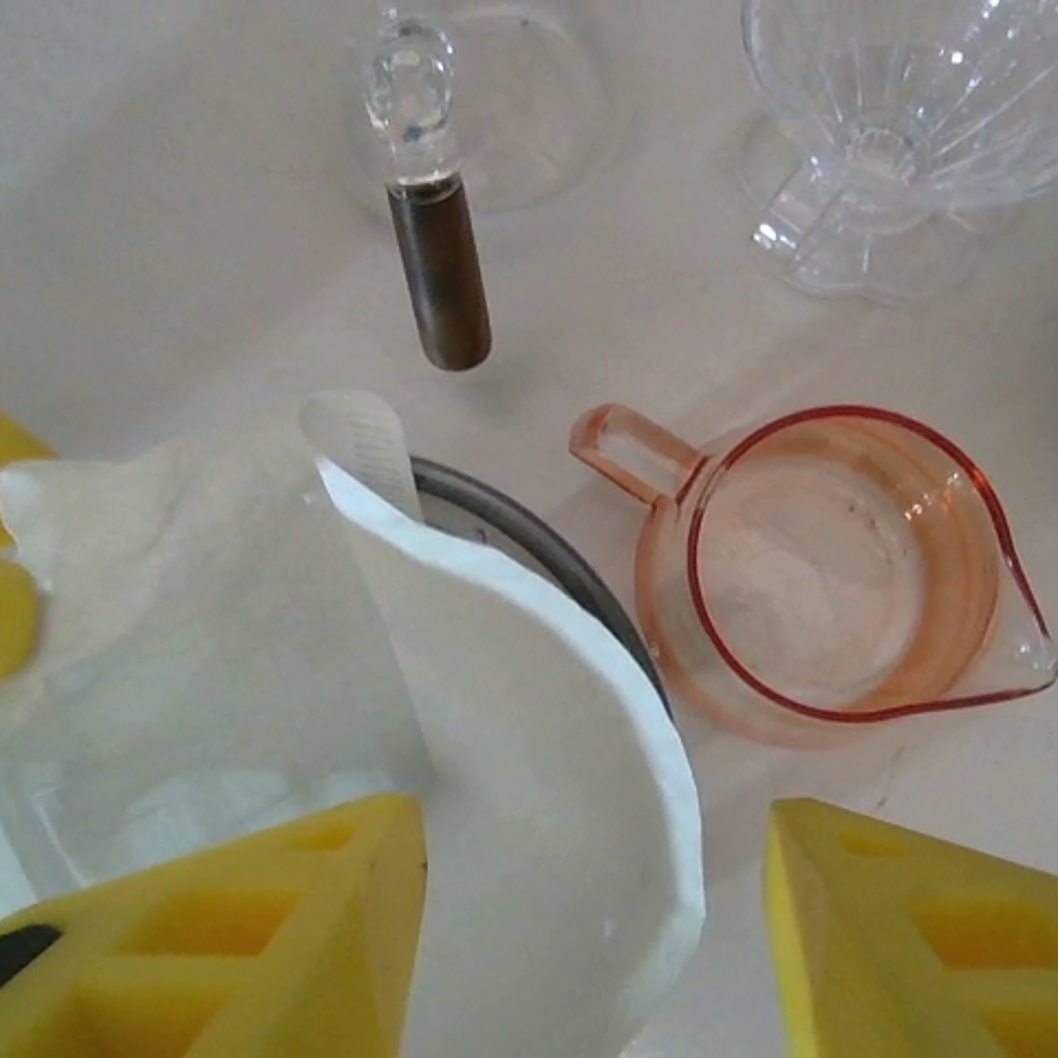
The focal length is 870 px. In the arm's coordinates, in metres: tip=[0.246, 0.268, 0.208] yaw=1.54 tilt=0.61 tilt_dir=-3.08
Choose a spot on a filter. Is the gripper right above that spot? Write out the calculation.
Filter: pixel (212, 618)
Where the gripper would land: (627, 714)
Error right in the image ~ -0.058 m
Error up in the image ~ 0.024 m
Image right, in the arm's axes = (cos(yaw), sin(yaw)) = (cos(1.54), sin(1.54)) = (0.031, 1.000)
Image up, in the arm's axes = (-sin(yaw), cos(yaw)) = (-1.000, 0.031)
Move = error right * image right + error up * image up = -0.058 * (0.031, 1.000) + 0.024 * (-1.000, 0.031) = (-0.026, -0.057) m
Target = tip + move = (0.246, 0.268) + (-0.026, -0.057) = (0.220, 0.211) m
Length of the move = sqrt((-0.026)**2 + (-0.057)**2) = 0.063 m
Lined up (within 0.02 m)? 0.063 >= 0.02, so no
